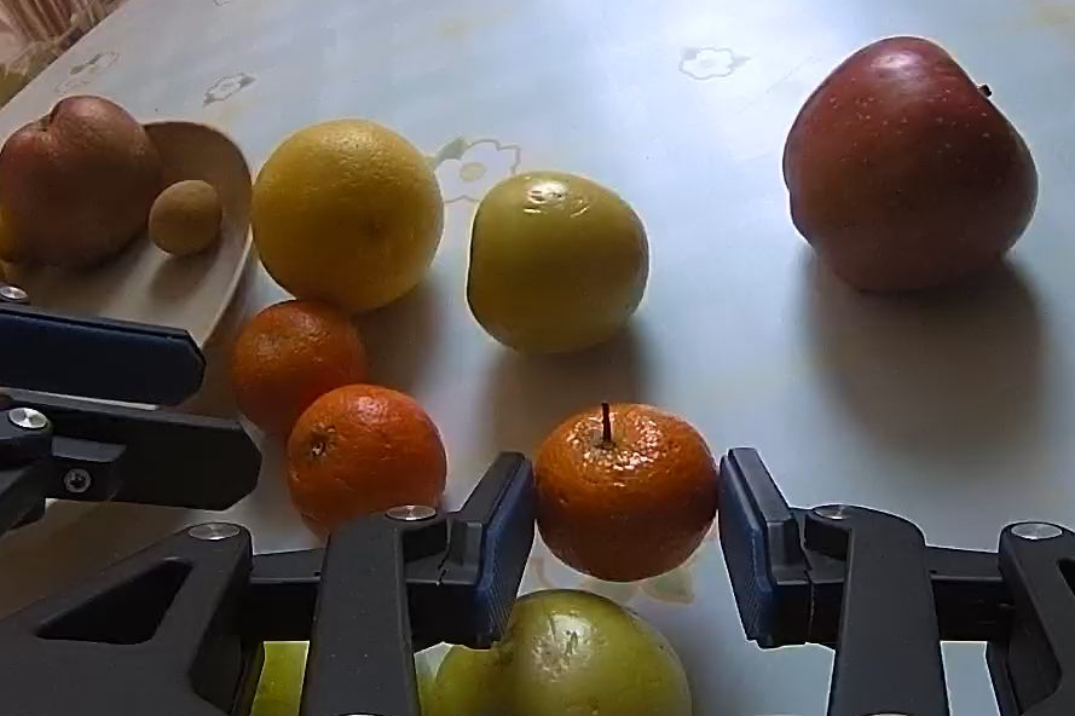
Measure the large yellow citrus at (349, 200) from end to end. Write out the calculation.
True size ≈ 5.2 cm
Edge pixels: (321, 300), (372, 122)
Apparent size = √((372 − 321)² + (300 − 122)²) = 185 px
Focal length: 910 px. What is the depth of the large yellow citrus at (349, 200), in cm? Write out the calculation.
Depth = focal length × true size ÷ apparent size = 910 × 5.2 ÷ 185 = 25.6 cm
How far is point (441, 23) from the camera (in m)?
0.39
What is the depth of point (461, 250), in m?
0.28
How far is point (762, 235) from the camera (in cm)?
25.7
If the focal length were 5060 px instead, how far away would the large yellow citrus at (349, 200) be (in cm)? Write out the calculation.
Depth = focal length × true size ÷ apparent size = 5060 × 5.2 ÷ 185 = 142.2 cm
